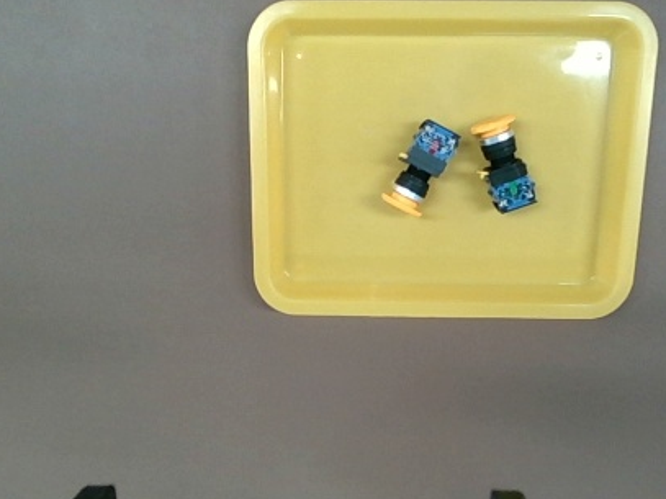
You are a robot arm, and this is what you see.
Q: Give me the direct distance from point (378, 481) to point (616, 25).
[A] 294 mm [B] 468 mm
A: B
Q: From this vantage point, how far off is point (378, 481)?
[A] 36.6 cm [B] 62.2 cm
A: B
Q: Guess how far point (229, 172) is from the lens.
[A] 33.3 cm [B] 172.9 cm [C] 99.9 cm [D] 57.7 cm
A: D
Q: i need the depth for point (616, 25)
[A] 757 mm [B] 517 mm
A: B
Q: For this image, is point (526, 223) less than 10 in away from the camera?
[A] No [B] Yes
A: A
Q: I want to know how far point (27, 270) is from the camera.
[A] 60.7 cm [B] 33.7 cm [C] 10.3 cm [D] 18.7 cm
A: A
